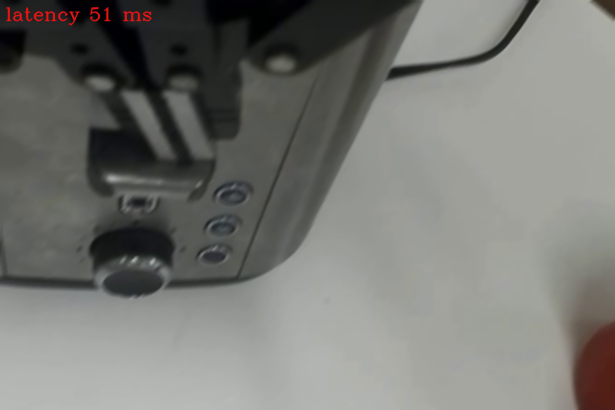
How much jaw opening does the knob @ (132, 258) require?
Somewhere near 2.6 cm.
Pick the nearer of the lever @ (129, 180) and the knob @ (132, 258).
The lever.
